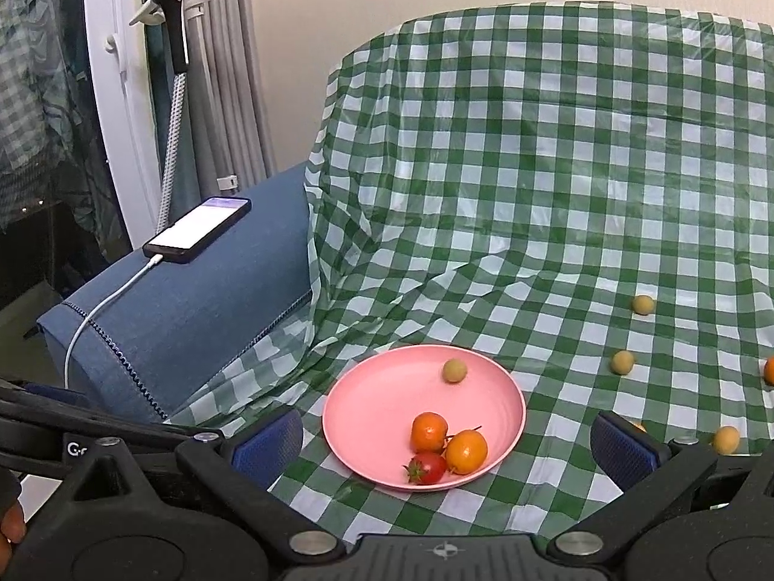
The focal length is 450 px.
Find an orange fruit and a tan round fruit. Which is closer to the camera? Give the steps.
Orange fruit: pixel (429, 428), depth: about 39.7 cm
Tan round fruit: pixel (453, 371), depth: about 48.1 cm
Compare the depths: 39.7 < 48.1
Answer: orange fruit
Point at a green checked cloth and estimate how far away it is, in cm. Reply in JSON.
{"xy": [510, 172], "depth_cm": 72.9}
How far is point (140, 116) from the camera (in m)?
0.916
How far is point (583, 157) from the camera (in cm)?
69.0
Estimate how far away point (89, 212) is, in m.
1.547
